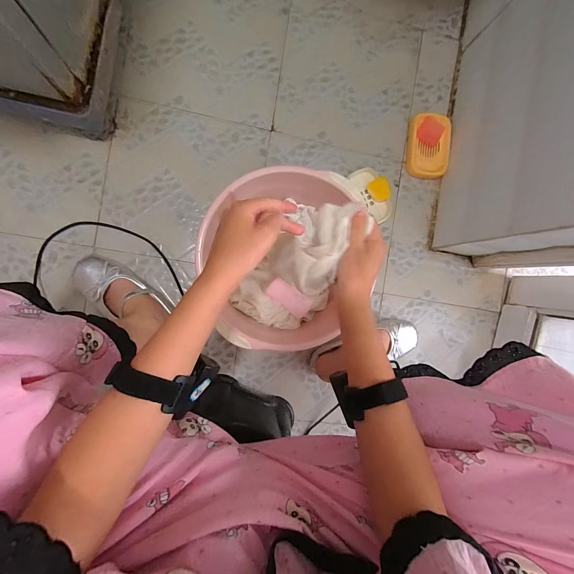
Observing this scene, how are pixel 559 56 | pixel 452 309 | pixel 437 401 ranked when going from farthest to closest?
1. pixel 452 309
2. pixel 559 56
3. pixel 437 401

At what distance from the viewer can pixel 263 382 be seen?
598 mm

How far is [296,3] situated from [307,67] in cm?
12.8

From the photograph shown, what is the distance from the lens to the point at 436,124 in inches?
24.26

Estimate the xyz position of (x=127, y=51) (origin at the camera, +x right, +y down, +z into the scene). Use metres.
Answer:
(-0.304, -0.447, 0.543)

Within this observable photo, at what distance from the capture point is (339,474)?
352 millimetres

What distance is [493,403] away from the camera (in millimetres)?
329

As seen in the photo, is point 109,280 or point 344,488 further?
point 109,280

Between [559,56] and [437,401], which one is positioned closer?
[437,401]

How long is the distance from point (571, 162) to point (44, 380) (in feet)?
2.136

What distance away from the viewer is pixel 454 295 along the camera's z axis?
2.158ft

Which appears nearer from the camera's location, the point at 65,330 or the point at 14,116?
the point at 65,330

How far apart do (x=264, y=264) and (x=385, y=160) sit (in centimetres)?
36.4

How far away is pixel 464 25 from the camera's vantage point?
635 millimetres

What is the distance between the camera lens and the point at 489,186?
0.515m

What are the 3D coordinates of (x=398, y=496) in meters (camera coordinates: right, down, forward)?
(0.106, 0.199, 0.271)

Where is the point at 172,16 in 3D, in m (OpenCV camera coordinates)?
(-0.225, -0.531, 0.560)

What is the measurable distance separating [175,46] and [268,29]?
0.192m

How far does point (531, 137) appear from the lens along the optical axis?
0.445m

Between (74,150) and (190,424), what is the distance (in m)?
0.544

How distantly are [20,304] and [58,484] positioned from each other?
192 millimetres

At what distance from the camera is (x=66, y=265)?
54.4 cm

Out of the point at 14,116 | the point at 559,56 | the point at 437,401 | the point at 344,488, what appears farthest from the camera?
the point at 14,116
